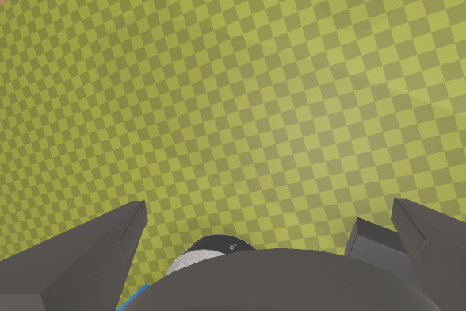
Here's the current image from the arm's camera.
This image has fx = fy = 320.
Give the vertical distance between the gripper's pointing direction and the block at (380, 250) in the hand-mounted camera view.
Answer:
It's 6.2 cm down.
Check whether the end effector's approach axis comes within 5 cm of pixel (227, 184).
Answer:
no
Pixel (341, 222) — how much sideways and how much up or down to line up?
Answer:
5.5 cm to the right and 6.8 cm down, then it's aligned.
